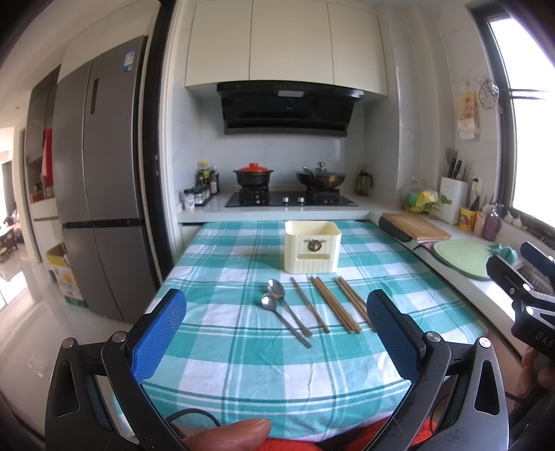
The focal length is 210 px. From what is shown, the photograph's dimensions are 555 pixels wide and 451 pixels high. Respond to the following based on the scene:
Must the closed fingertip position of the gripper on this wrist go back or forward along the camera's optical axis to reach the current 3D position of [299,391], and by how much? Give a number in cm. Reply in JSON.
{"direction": "forward", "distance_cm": 14.4}

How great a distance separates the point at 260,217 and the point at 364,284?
0.647 m

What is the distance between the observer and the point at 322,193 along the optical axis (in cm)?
129.5

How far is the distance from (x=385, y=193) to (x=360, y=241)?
64.0 centimetres

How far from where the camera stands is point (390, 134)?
3.760 feet

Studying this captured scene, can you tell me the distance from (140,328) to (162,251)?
1.108 meters

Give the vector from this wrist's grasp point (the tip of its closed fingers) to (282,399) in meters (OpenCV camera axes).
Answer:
(0.011, 0.234, 0.131)

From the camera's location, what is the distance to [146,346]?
66mm

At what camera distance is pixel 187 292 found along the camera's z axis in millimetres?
530

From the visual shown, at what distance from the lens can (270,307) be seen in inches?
18.98

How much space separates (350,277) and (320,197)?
2.518ft

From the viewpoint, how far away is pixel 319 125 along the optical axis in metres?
1.374

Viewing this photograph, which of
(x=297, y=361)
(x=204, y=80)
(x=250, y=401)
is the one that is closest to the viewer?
(x=250, y=401)

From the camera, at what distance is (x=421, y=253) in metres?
0.651

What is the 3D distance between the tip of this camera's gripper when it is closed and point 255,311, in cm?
38.6

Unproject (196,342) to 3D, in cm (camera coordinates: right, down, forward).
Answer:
(-16.0, 22.8, 36.9)

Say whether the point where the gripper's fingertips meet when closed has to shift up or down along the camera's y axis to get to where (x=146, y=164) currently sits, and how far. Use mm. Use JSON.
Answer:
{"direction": "up", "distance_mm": 348}

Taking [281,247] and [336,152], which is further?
[336,152]

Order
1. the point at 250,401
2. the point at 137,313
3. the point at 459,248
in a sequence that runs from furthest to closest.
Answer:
the point at 137,313 > the point at 459,248 > the point at 250,401

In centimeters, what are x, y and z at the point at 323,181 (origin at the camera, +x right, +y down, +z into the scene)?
(28.2, -28.7, 122.7)

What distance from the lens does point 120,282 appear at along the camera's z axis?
1.092m

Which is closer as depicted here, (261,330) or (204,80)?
(261,330)

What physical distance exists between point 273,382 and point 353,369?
14.4 centimetres

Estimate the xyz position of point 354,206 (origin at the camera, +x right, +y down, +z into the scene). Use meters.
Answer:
(0.458, -0.137, 1.191)

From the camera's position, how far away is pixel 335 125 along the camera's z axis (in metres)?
1.375

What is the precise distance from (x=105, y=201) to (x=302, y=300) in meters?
1.155

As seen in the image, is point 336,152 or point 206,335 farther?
point 336,152
